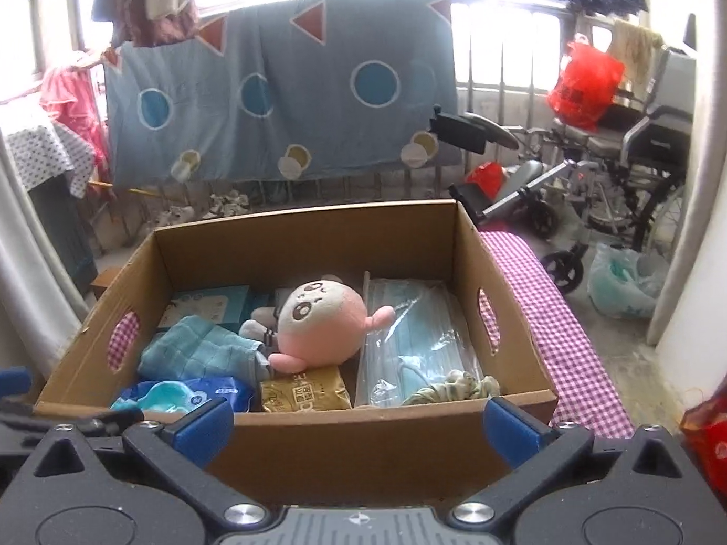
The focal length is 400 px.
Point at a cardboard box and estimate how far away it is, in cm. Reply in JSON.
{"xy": [431, 455], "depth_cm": 23.3}
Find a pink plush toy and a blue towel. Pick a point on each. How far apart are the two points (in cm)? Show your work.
Pink plush toy: at (323, 320), depth ≈ 35.0 cm
Blue towel: at (195, 348), depth ≈ 38.4 cm
Offset across the image ≈ 14.3 cm
Depth offset = 38.4 − 35.0 = 3.4 cm
Distance = √(offset across the image² + depth offset²) = √(14.3² + 3.4²) = 14.7 cm
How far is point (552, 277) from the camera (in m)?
1.15
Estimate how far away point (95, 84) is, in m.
1.44
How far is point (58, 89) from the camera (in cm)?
131.4
